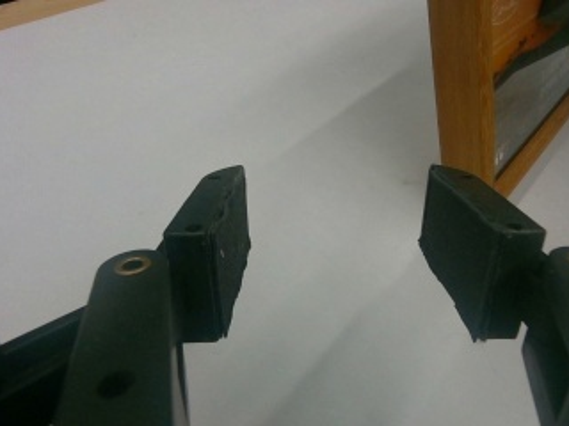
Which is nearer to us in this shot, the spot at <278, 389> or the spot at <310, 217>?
the spot at <278, 389>
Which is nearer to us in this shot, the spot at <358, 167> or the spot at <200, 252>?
the spot at <200, 252>
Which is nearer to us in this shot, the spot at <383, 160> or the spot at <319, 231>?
the spot at <319, 231>
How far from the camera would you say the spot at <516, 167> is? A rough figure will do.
192 millimetres
